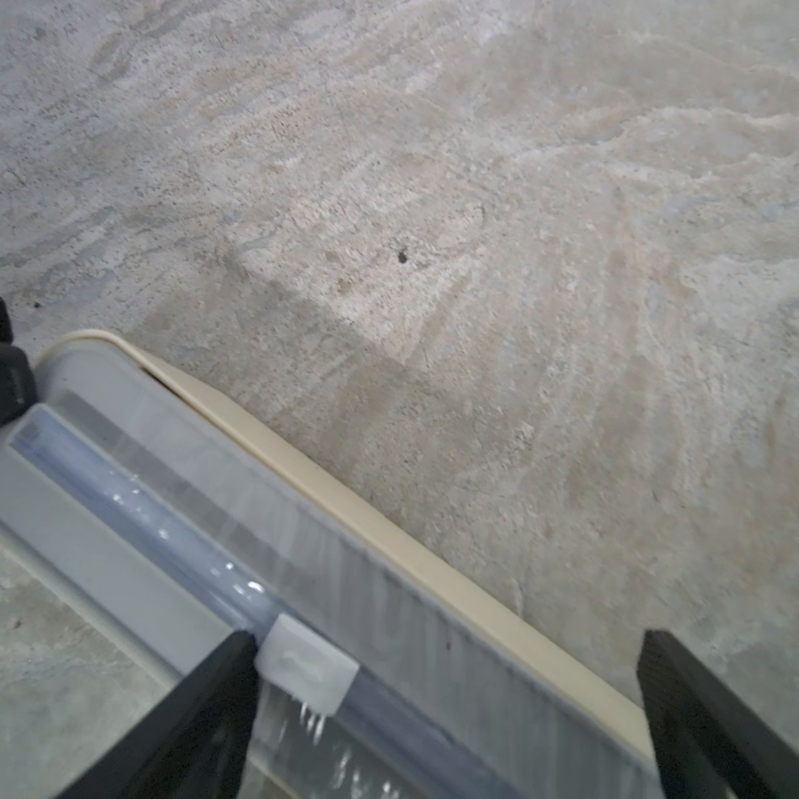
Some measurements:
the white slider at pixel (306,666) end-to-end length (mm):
21
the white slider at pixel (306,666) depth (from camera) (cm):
10.0
